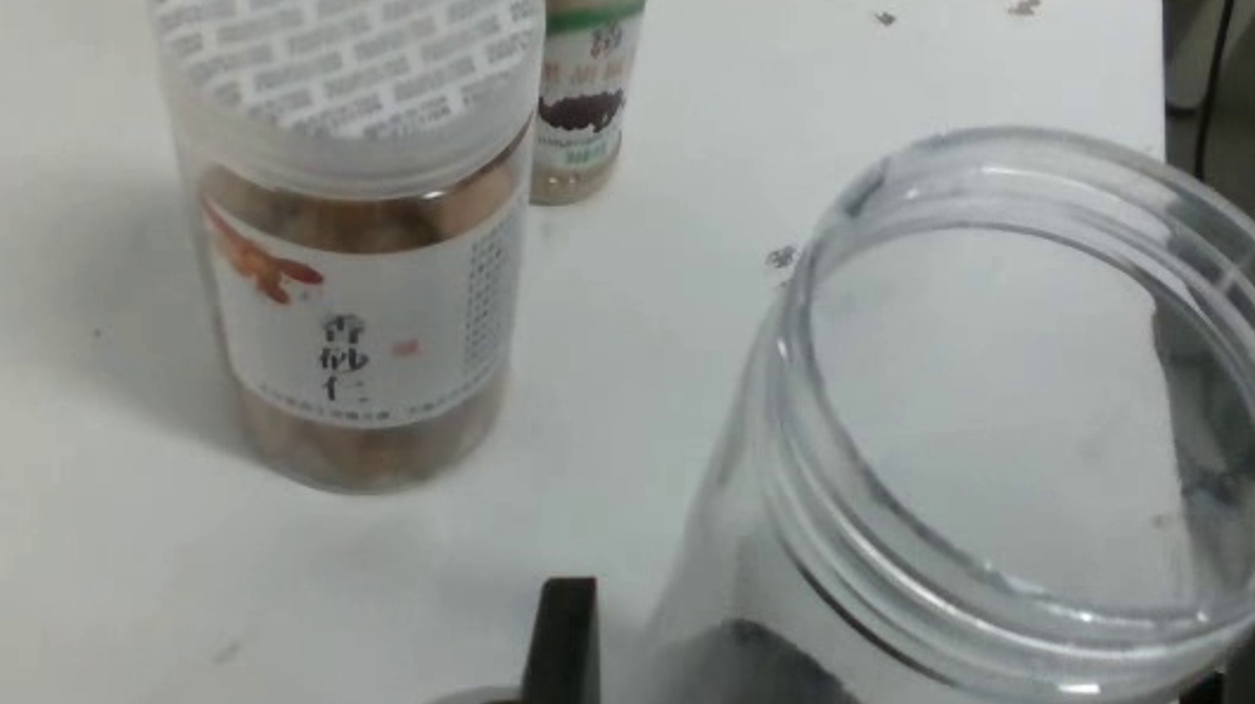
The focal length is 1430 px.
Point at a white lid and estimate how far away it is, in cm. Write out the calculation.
Location: (347, 32)
Edges: (160, 42), (539, 42)
Size in the image = 539 - 160 = 379 px
Physical size ≈ 5.9 cm
Distance = focal length * physical size / size in the image = 1430 * 5.9 / 379 = 22.3 cm
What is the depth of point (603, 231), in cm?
37.1
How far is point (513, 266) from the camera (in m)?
0.283
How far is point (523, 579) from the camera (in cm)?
31.9
